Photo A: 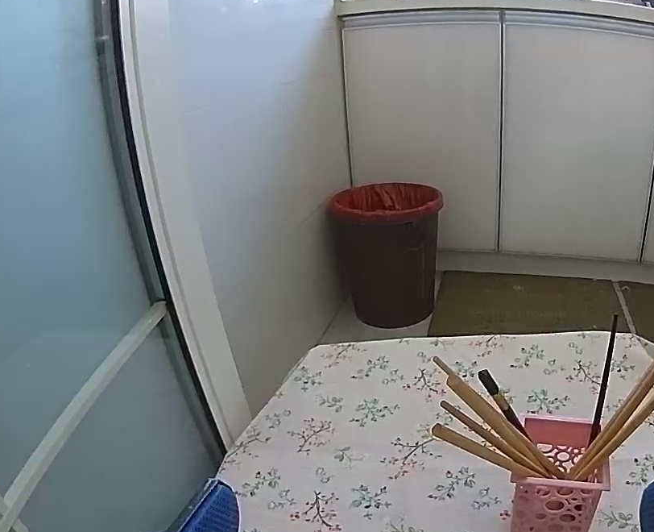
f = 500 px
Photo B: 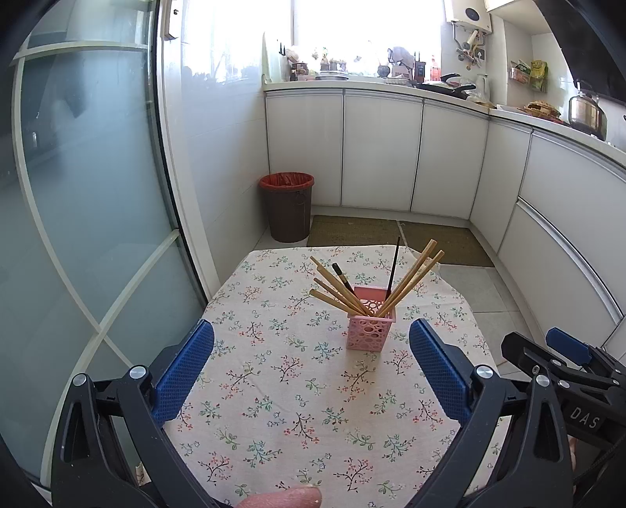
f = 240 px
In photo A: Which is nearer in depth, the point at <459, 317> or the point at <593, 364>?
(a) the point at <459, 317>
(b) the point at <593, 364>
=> b
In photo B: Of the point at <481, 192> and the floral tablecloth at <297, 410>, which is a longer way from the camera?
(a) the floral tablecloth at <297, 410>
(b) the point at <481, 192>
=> b
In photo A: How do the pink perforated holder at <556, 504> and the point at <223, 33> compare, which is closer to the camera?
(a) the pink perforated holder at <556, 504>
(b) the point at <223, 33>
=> a
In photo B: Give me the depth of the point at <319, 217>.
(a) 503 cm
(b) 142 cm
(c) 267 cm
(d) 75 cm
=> b
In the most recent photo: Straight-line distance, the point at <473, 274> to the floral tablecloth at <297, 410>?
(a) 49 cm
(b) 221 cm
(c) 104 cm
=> c
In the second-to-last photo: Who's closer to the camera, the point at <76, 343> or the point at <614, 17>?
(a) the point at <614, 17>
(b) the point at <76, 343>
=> b
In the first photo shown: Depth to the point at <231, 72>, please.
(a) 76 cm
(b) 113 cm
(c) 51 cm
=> a
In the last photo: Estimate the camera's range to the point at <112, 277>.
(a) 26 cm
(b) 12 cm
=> a
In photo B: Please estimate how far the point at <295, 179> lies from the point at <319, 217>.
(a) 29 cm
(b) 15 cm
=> a
